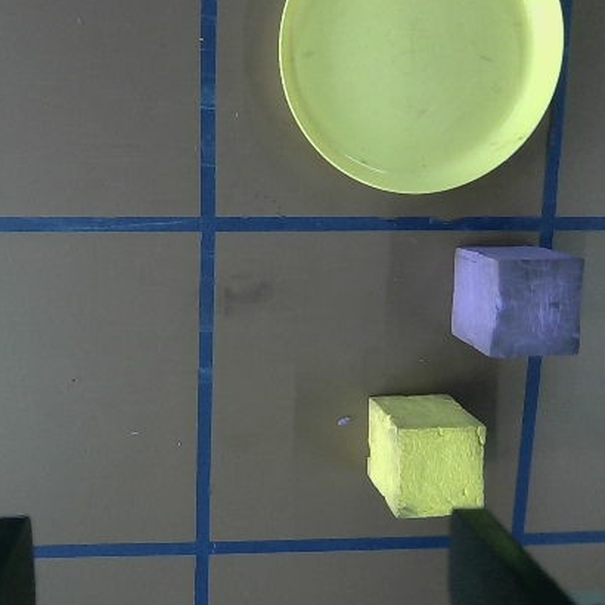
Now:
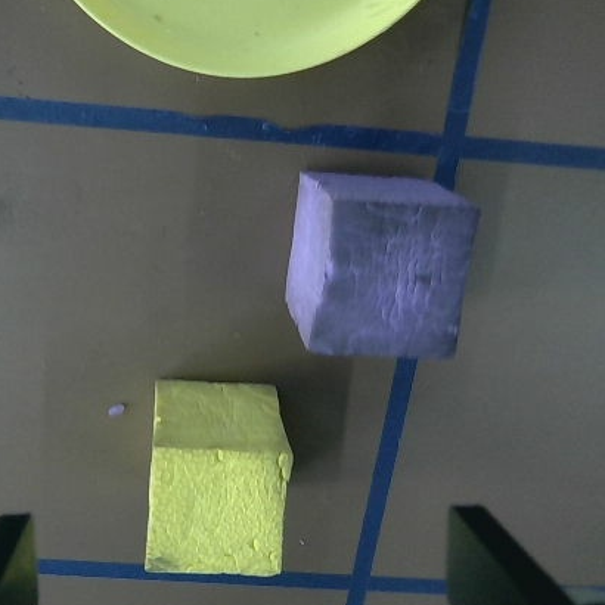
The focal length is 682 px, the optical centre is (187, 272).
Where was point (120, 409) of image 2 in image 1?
[346, 420]
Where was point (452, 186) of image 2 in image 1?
[552, 248]
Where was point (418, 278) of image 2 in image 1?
[551, 304]
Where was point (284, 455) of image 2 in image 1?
[480, 427]
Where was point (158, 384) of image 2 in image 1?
[372, 399]
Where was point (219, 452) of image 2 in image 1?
[439, 429]
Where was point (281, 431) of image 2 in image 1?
[469, 415]
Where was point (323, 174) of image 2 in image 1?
[474, 247]
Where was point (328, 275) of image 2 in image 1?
[498, 307]
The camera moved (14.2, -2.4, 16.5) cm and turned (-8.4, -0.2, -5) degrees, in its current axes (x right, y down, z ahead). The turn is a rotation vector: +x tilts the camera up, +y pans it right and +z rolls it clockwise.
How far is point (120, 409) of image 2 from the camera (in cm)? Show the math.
Match in image 1: (346, 420)
Lens distortion: small
Corrected for the turn = (346, 420) rotated by (8.4, 0.2, 5) degrees = (336, 331)
Disparity in x = 336 − 120 = 216 px
Pixels from centre = 336 − 187 = 149 px
Depth = (focal length × move right − pixels from centre × move ahead) / disparity = (682 × 14.2 − 149 × 16.5) / 216 = (9684.4 − 2458.5) / 216 = 7225.9 / 216 = 33.5 cm
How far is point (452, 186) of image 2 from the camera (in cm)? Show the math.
Match in image 1: (552, 248)
Lens distortion: small
Corrected for the turn = (552, 248) rotated by (8.4, 0.2, 5) degrees = (565, 179)
Disparity in x = 565 − 452 = 113 px
Pixels from centre = 565 − 187 = 378 px
Depth = (focal length × move right − pixels from centre × move ahead) / disparity = (682 × 14.2 − 378 × 16.5) / 113 = (9684.4 − 6237) / 113 = 3447.4 / 113 = 30.5 cm
